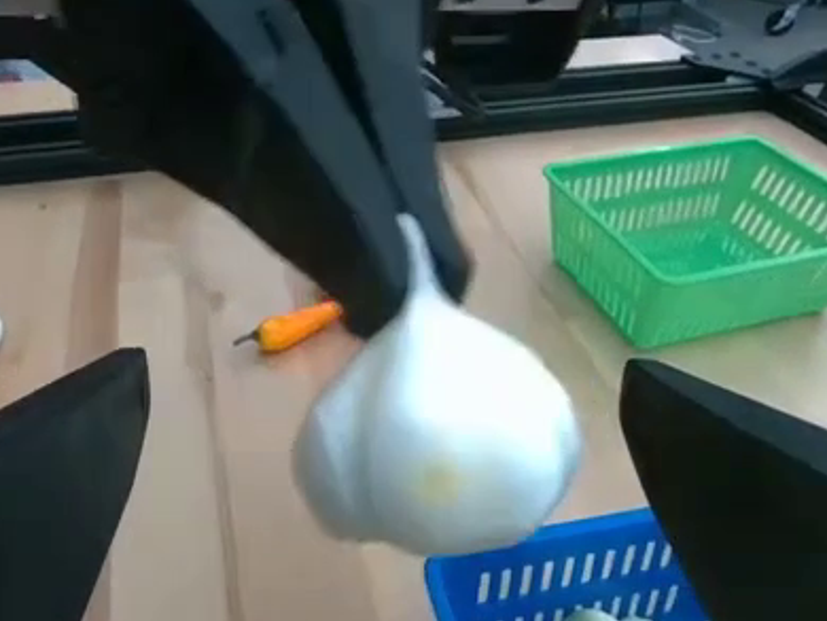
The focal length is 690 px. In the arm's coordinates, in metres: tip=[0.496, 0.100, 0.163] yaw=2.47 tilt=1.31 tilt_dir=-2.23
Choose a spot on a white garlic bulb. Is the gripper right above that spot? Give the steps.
White garlic bulb: at (440, 431)
Where the gripper would land: (392, 379)
Offset right in the image ~ 0.003 m
Offset up in the image ~ -0.026 m
Image right, in the arm's axes = (cos(yaw), sin(yaw)) = (cos(2.47), sin(2.47)) = (-0.783, 0.622)
Image up, in the arm's axes = (-sin(yaw), cos(yaw)) = (-0.622, -0.783)
Move = offset right * image right + offset up * image up = 0.003 * (-0.783, 0.622) + (-0.026) * (-0.622, -0.783) = (0.014, 0.022) m
Target = tip + move = (0.496, 0.100) + (0.014, 0.022) = (0.510, 0.122) m
Distance to move = sqrt(0.014**2 + 0.022**2) = 0.026 m
Lined up (within 0.02 m)? 0.026 >= 0.02, so no
